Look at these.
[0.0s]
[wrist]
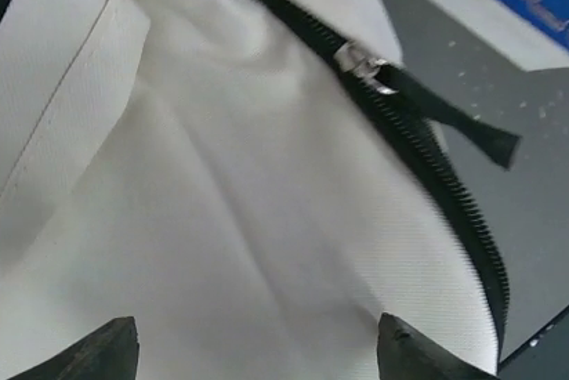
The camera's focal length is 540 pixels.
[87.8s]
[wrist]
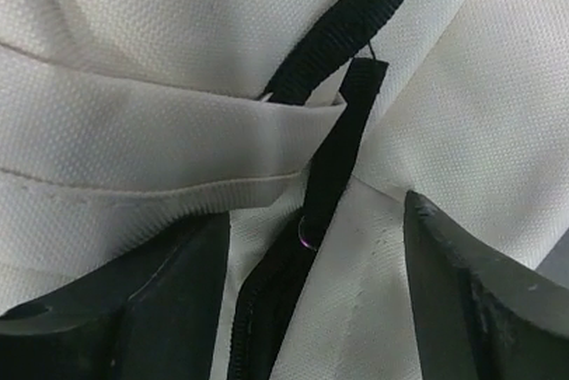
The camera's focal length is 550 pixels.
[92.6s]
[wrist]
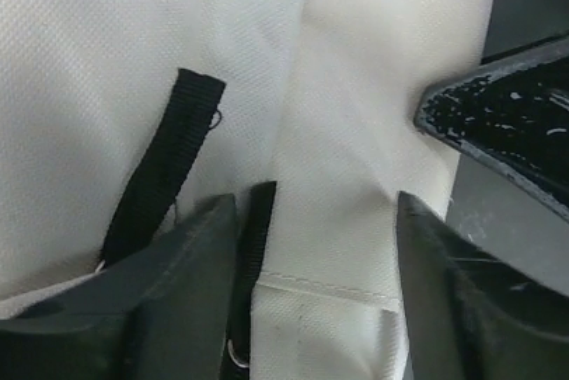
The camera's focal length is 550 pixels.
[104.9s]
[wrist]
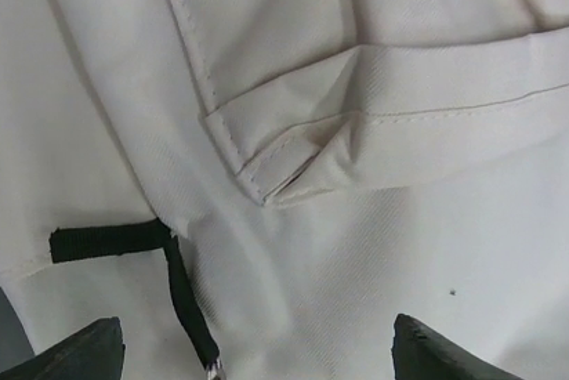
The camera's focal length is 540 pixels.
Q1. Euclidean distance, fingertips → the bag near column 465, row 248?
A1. 0.090 m

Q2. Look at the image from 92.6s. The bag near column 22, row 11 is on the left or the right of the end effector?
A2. left

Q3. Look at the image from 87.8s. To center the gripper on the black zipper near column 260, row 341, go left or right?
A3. left

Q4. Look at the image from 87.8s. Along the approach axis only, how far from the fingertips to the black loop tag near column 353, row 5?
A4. 0.022 m

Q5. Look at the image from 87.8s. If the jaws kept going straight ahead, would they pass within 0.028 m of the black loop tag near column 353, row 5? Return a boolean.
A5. false

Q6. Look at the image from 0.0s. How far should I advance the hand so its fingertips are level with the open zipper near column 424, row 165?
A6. 0.032 m

